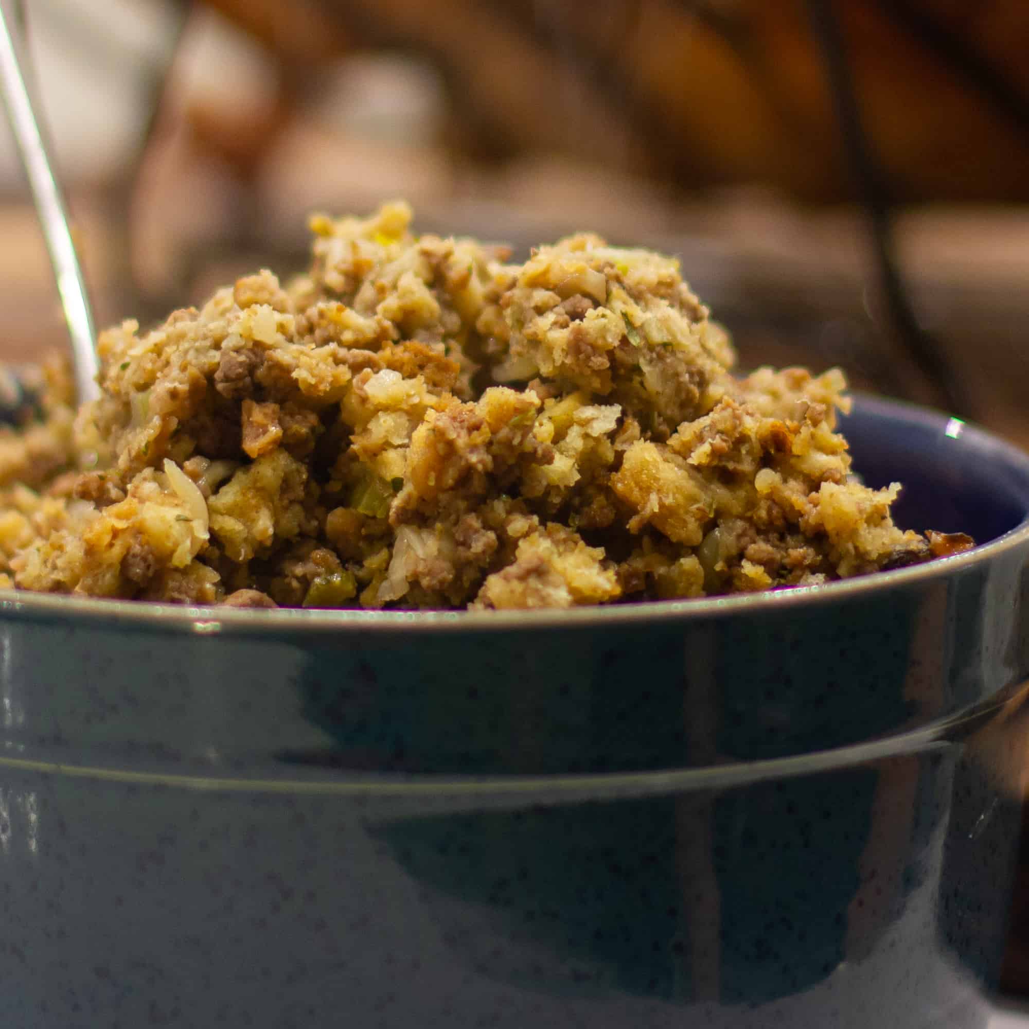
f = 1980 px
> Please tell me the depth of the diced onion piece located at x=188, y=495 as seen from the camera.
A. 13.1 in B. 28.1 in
A
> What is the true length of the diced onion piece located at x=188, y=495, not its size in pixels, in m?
0.015 m.
